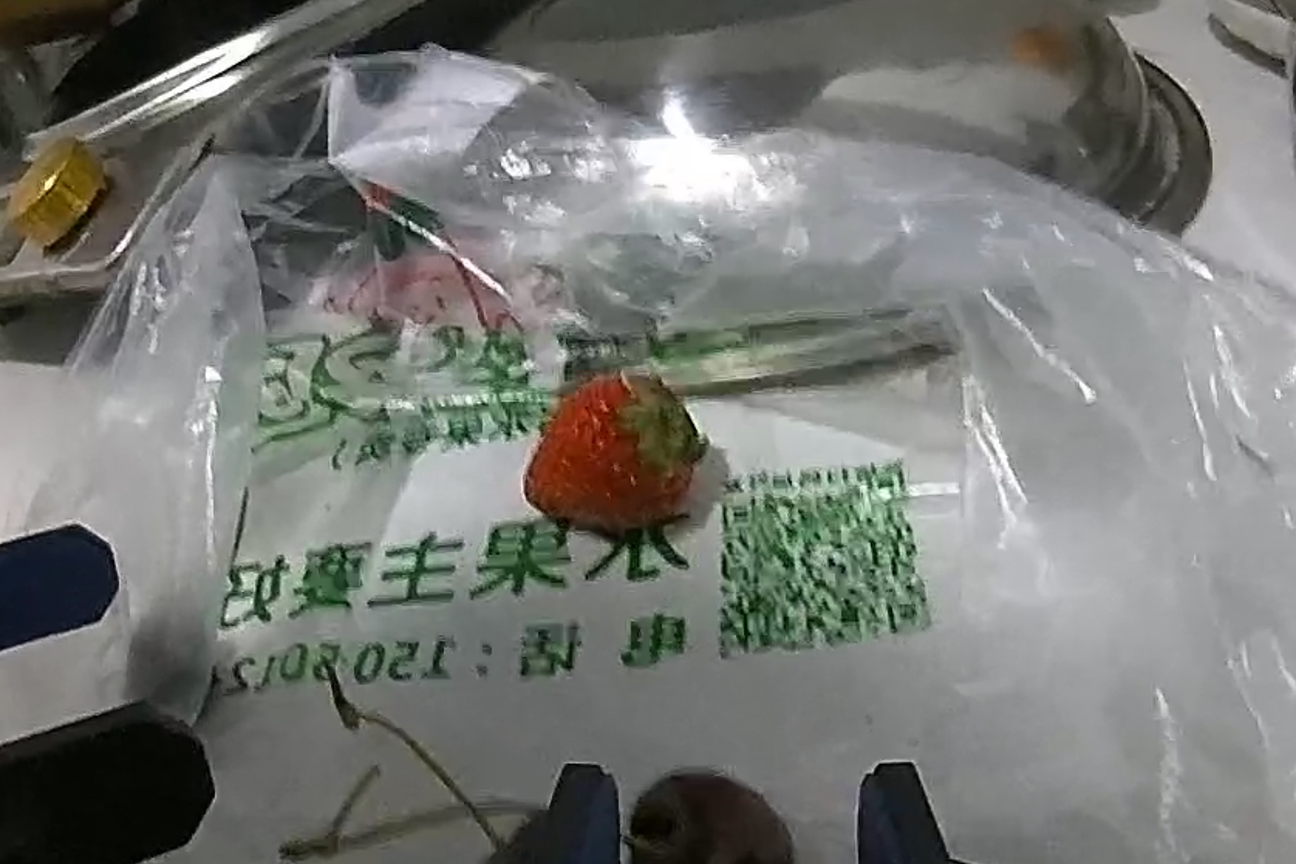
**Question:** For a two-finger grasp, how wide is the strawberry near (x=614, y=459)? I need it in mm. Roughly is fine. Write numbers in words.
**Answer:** thirty-three millimetres

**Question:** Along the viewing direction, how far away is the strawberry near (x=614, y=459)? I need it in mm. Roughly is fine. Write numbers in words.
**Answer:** one hundred ninety millimetres

